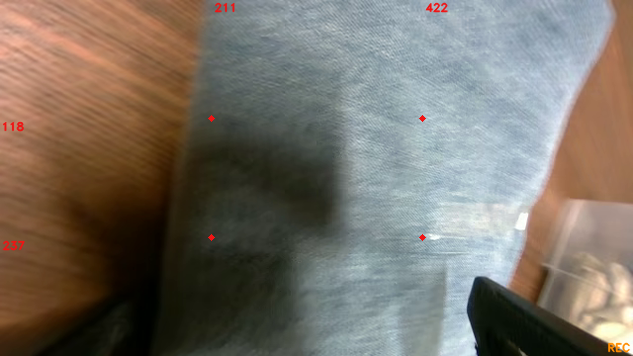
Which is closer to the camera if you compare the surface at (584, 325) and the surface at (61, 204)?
the surface at (61, 204)
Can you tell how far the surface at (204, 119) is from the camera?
I'd say 0.101 m.
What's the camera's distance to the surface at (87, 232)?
Estimated at 0.090 m.
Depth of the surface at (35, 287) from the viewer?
About 0.085 m from the camera.
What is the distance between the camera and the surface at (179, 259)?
Roughly 0.102 m.
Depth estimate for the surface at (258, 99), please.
The camera is 0.106 m from the surface at (258, 99).
